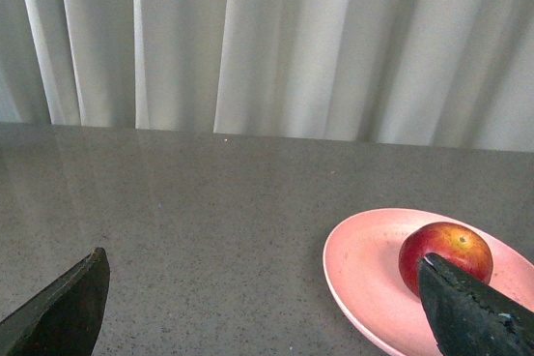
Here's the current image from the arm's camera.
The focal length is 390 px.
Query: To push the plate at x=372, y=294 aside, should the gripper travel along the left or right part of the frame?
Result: Right
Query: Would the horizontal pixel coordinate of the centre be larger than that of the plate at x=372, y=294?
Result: No
